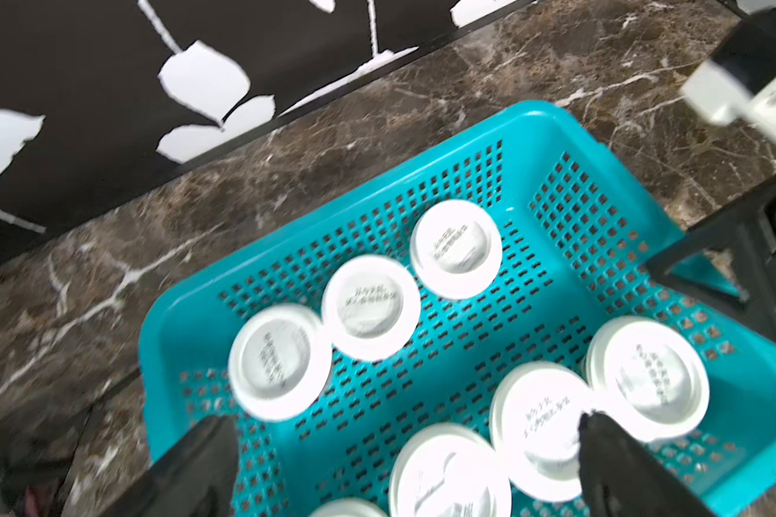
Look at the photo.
Which side edge of the image is the basket located at (x=582, y=224) not close to, left or right?
Answer:
left
From the camera's view, which side of the gripper, left or right, is the same side the yogurt cup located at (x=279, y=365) is on?
Answer:
left
